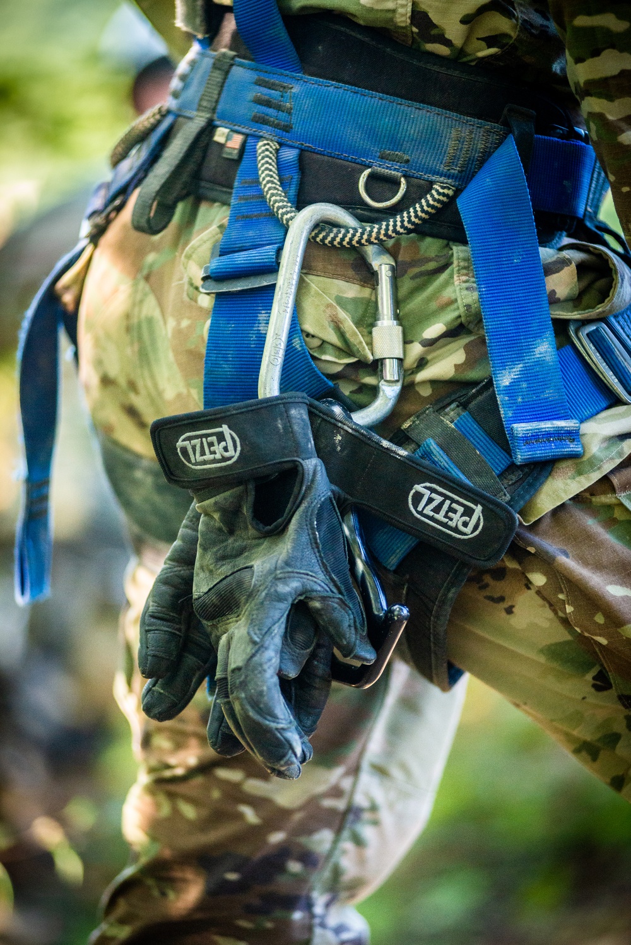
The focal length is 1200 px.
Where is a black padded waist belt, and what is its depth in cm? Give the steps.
Pixel: (404, 82)
Endpoints: (209, 144), (572, 119)
Size in pixels = √((572 − 209)² + (144 − 119)²) = 364 px
Actual size ≈ 19.7 cm
Depth = focal length × actual size ÷ size in pixels = 1200 × 19.7 ÷ 364 = 64.9 cm
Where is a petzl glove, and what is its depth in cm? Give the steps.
Pixel: (264, 571)
Endpoints: (245, 404), (293, 775)
Size in pixels = √((293 − 245)² + (775 − 404)²) = 374 px
Actual size ≈ 18.4 cm
Depth = focal length × actual size ÷ size in pixels = 1200 × 18.4 ÷ 374 = 59.0 cm
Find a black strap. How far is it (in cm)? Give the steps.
Pixel: (180, 157)
Endpoints: (142, 231), (231, 53)
Size in pixels = √((231 − 142)² + (231 − 53)²) = 199 px
Actual size ≈ 11.4 cm
Depth = focal length × actual size ÷ size in pixels = 1200 × 11.4 ÷ 199 = 68.7 cm
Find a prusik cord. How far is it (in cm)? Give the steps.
Pixel: (345, 231)
Endpoints: (262, 188), (428, 218)
Size in pixels = √((428 − 262)² + (218 − 188)²) = 169 px
Actual size ≈ 8.9 cm
Depth = focal length × actual size ÷ size in pixels = 1200 × 8.9 ÷ 169 = 63.2 cm
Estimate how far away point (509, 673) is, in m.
0.666
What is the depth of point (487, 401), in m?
0.618
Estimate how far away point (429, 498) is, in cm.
59.8
